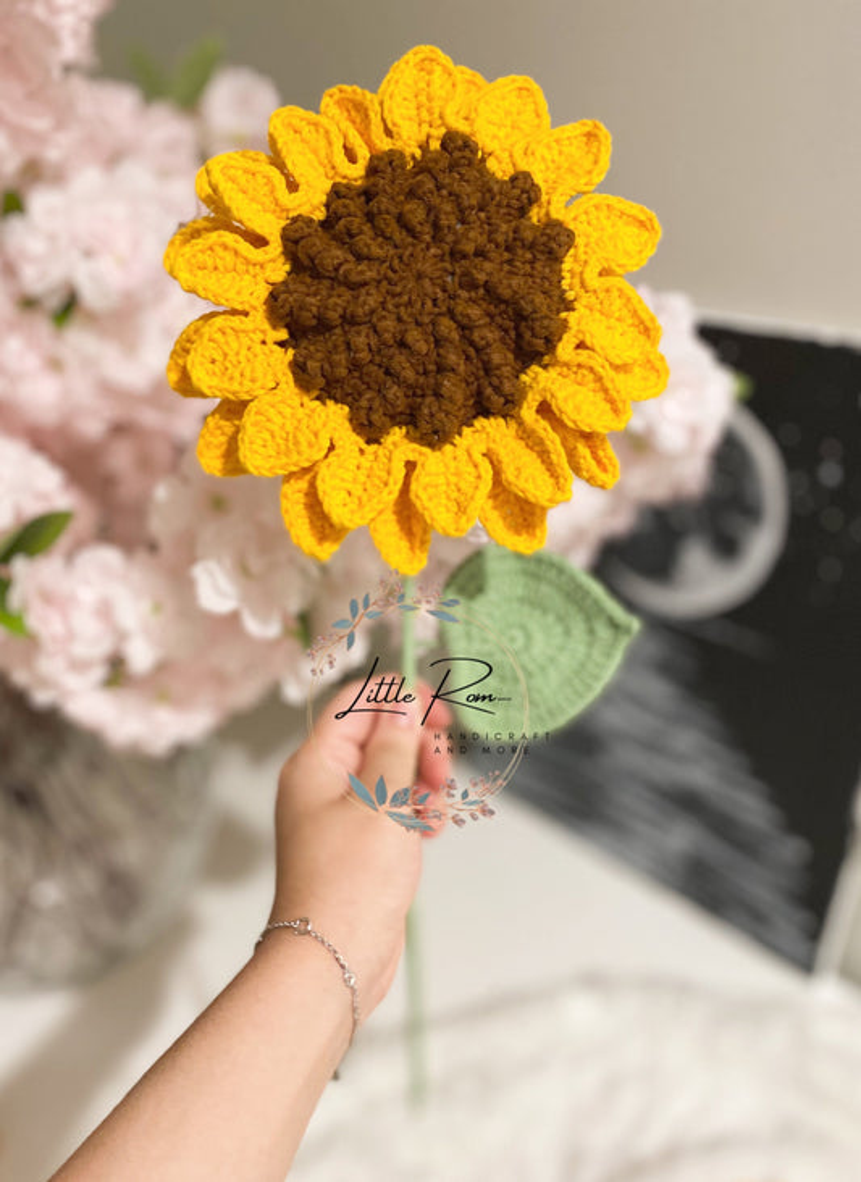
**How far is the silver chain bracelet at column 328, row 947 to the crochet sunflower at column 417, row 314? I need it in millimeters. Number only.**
243

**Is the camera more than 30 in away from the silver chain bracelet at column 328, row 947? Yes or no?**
no

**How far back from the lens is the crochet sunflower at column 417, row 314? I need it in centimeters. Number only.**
42.6

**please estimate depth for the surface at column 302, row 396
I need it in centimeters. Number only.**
43.5

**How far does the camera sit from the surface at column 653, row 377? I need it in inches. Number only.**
17.2

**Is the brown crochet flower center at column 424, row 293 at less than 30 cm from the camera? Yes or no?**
no

